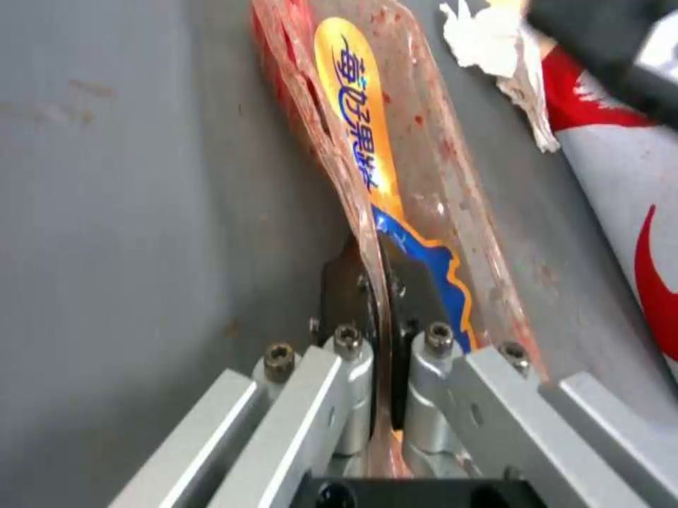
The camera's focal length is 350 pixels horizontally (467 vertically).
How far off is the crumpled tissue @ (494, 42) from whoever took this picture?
Its depth is about 28.3 cm.
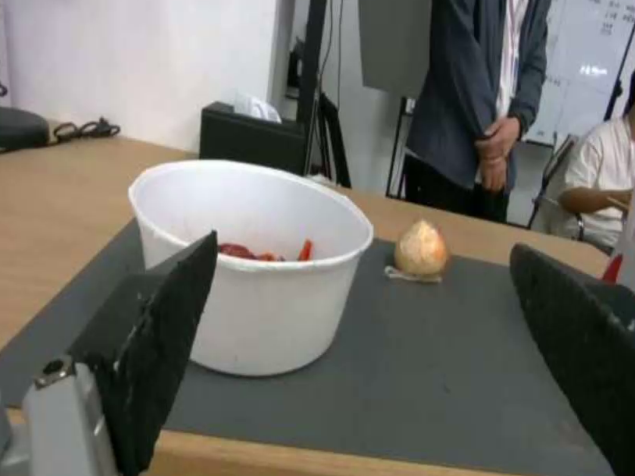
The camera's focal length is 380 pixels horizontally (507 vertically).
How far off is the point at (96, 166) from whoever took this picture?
Its depth is about 67.2 cm.
